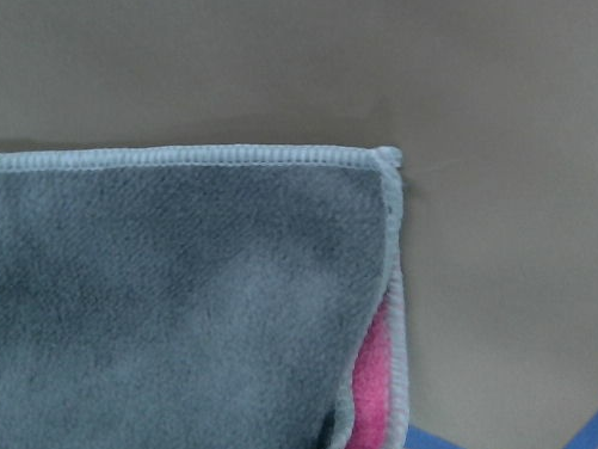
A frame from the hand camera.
Quick one: point [486, 291] or point [565, 40], which is farther out from the camera? Measured from the camera, the farther of point [565, 40] and point [486, 291] is point [486, 291].
Measure point [54, 431] to point [534, 239], straight line. Going straight from point [54, 431] to point [534, 239] covers 165 mm.
Roughly how far is point [81, 275] from point [277, 45] in the actual scene? Point [81, 275] and point [277, 45] are 94 mm apart.
I'd like the distance from the camera to point [277, 45]. Point [277, 45] sits 155 mm from the camera.
camera to point [54, 431] distance pls Relative to the camera, point [54, 431] sits at a depth of 180 mm.
How much distance separates the camera from point [81, 275]? Point [81, 275] has a depth from the camera of 174 mm.
Please tell me the depth of point [291, 155] as seen from the camera. From the viewpoint of this photo, point [291, 155] is 162 mm away.
Checking: how far is point [534, 239] from my camera right now? The range from the camera to point [534, 239] is 173 mm.
